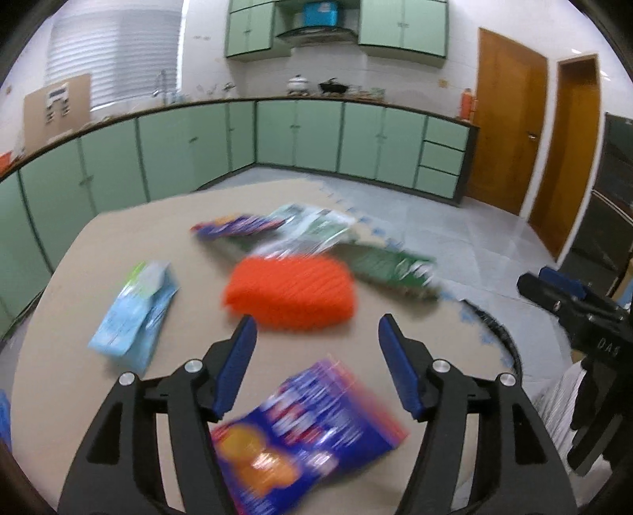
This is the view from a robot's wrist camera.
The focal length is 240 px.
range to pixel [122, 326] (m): 0.16
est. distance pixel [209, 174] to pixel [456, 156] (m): 2.16
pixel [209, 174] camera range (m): 1.91
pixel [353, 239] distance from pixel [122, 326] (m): 0.26
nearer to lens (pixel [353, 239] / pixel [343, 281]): pixel [343, 281]
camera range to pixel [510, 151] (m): 1.84
